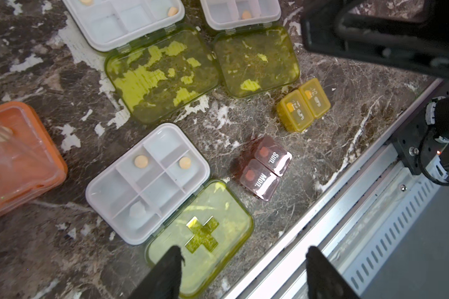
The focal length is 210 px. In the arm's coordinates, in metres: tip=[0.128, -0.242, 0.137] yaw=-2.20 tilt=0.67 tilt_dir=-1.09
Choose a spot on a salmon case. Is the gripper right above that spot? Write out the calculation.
Salmon case: at (0, 159)
Spot straight below the gripper: (201, 206)
Offset right in the picture ~ -0.154 m
Offset up in the picture ~ 0.044 m
Picture right, in the arm's axes = (cos(yaw), sin(yaw)) = (cos(-2.20), sin(-2.20)) = (-0.589, -0.808)
Picture up, in the arm's axes = (-sin(yaw), cos(yaw)) = (0.808, -0.589)
Move = offset right * picture right + offset up * picture up = -0.154 * (-0.589, -0.808) + 0.044 * (0.808, -0.589) = (0.126, 0.099) m
New position = tip + move = (0.128, -0.242) + (0.126, 0.099) = (0.254, -0.143) m
Distance to move = sqrt(0.126**2 + 0.099**2) = 0.160 m
Lined up (within 0.02 m)? 0.160 >= 0.02, so no
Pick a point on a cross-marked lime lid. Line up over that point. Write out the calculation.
Cross-marked lime lid: at (200, 237)
Spot straight below the gripper: (201, 206)
Offset right in the picture ~ -0.001 m
Offset up in the picture ~ -0.028 m
Picture right, in the arm's axes = (cos(yaw), sin(yaw)) = (cos(-2.20), sin(-2.20)) = (-0.589, -0.808)
Picture up, in the arm's axes = (-sin(yaw), cos(yaw)) = (0.808, -0.589)
Move = offset right * picture right + offset up * picture up = -0.001 * (-0.589, -0.808) + (-0.028) * (0.808, -0.589) = (-0.022, 0.017) m
New position = tip + move = (0.128, -0.242) + (-0.022, 0.017) = (0.106, -0.225) m
Distance to move = sqrt((-0.022)**2 + 0.017**2) = 0.028 m
Already lined up (within 0.02 m)? 0.028 >= 0.02, so no
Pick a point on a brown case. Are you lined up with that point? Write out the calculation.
Brown case: at (263, 167)
Spot straight below the gripper: (201, 206)
Offset right in the picture ~ 0.060 m
Offset up in the picture ~ 0.037 m
Picture right, in the arm's axes = (cos(yaw), sin(yaw)) = (cos(-2.20), sin(-2.20)) = (-0.589, -0.808)
Picture up, in the arm's axes = (-sin(yaw), cos(yaw)) = (0.808, -0.589)
Move = offset right * picture right + offset up * picture up = 0.060 * (-0.589, -0.808) + 0.037 * (0.808, -0.589) = (-0.005, -0.070) m
New position = tip + move = (0.128, -0.242) + (-0.005, -0.070) = (0.123, -0.312) m
Distance to move = sqrt((-0.005)**2 + (-0.070)**2) = 0.070 m
Lined up (within 0.02 m)? 0.070 >= 0.02, so no
